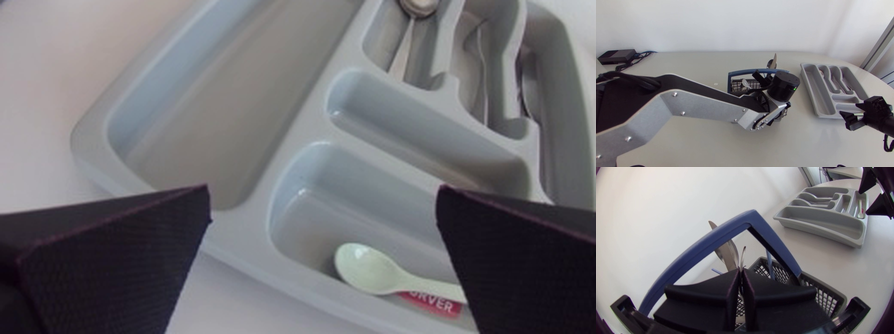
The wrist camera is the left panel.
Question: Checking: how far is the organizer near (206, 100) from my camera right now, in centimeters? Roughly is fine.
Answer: 22 cm.

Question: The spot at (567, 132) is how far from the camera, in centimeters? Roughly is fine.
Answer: 26 cm.

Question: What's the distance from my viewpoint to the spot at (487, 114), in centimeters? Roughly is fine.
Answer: 27 cm.

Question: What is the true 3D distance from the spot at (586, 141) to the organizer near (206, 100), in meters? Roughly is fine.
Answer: 0.27 m.

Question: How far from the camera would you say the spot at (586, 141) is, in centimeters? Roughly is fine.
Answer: 23 cm.

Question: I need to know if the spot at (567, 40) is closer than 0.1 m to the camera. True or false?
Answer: False.

